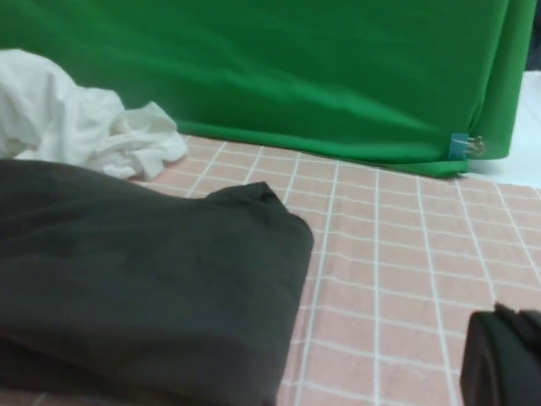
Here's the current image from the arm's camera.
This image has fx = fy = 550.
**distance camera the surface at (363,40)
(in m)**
around 0.640m

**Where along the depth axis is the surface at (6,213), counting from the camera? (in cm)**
around 42.1cm

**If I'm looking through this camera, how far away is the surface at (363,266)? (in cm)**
around 46.0cm

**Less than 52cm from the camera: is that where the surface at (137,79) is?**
no

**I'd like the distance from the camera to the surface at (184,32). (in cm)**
around 66.3cm

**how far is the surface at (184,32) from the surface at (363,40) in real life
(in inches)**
around 8.3in

